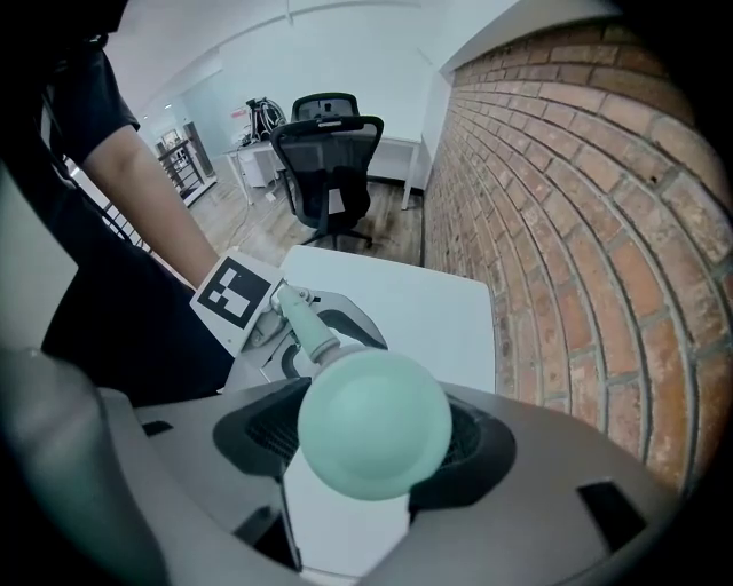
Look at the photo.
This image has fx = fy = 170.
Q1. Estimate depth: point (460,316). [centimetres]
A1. I'd say 39.4 cm.

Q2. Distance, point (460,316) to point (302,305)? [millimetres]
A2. 395 mm

